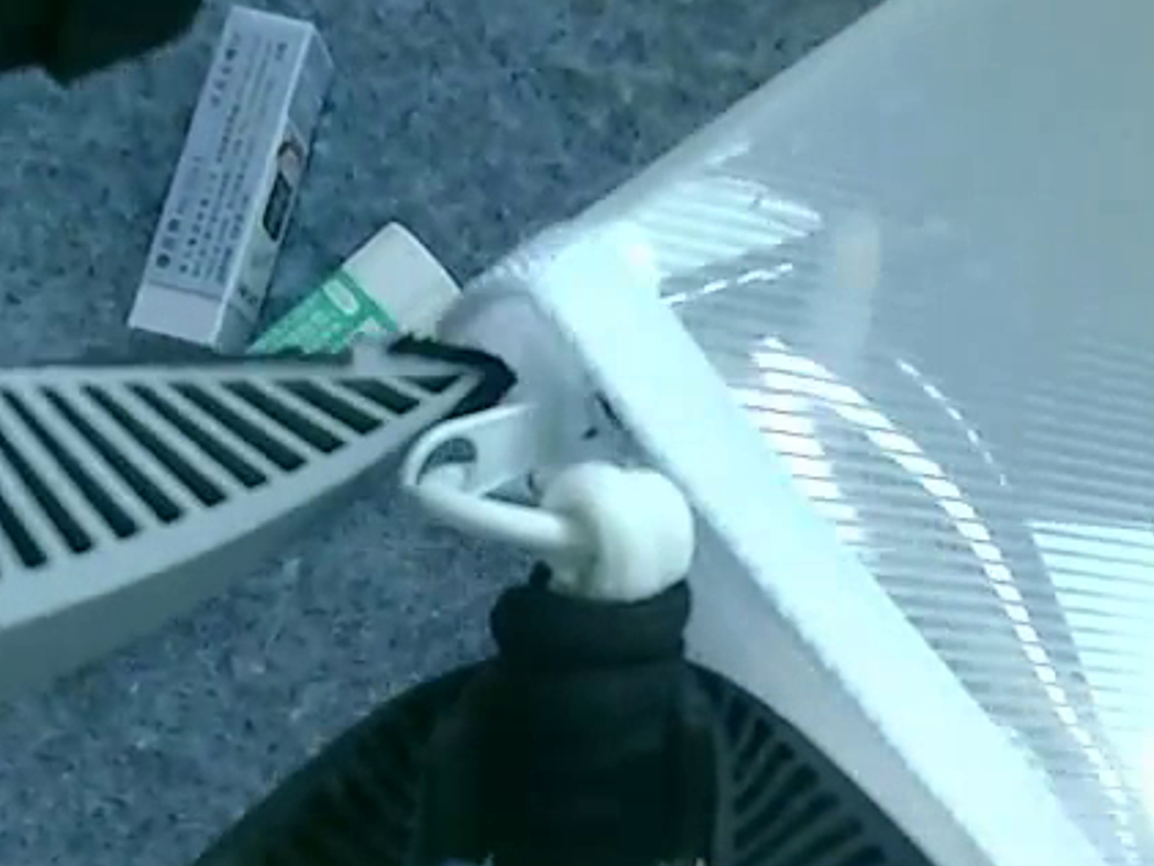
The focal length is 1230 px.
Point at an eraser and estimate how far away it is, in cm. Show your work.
Location: (234, 176)
Edges: (187, 340), (287, 18)
Apparent size = sqrt((287 - 187)^2 + (340 - 18)^2) = 337 px
Physical size ≈ 6.1 cm
Depth = focal length * physical size / apparent size = 1230 * 6.1 / 337 = 22.3 cm
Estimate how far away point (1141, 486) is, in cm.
21.8
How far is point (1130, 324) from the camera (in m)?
0.22
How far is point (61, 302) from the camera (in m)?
0.22
